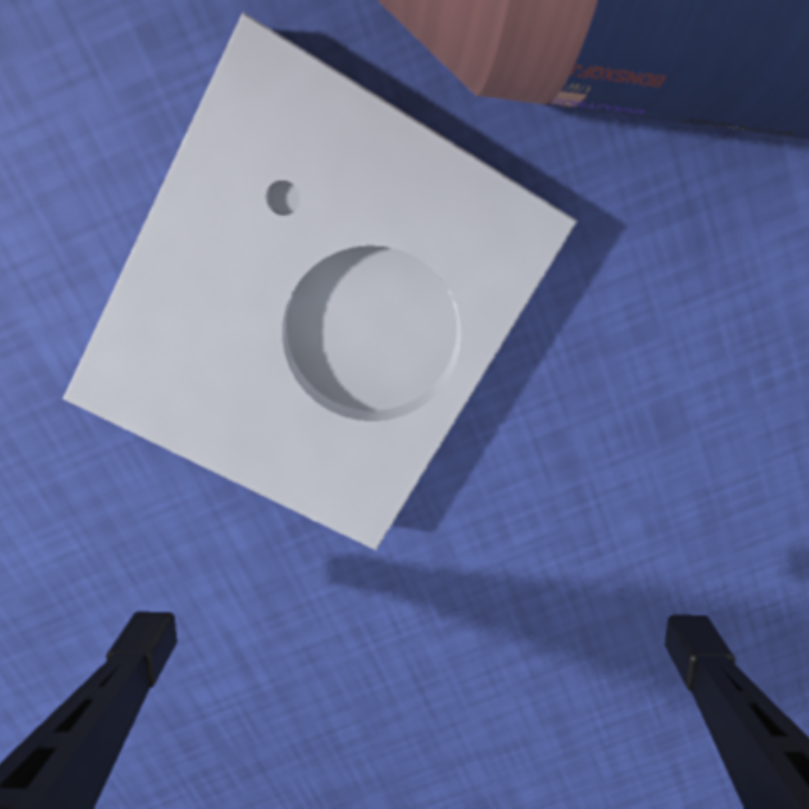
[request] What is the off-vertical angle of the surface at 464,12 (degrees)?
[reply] 31°.
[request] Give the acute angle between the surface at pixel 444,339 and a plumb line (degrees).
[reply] 90°.
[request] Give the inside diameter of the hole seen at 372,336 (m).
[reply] 0.04 m.
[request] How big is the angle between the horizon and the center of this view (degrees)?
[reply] 73°.
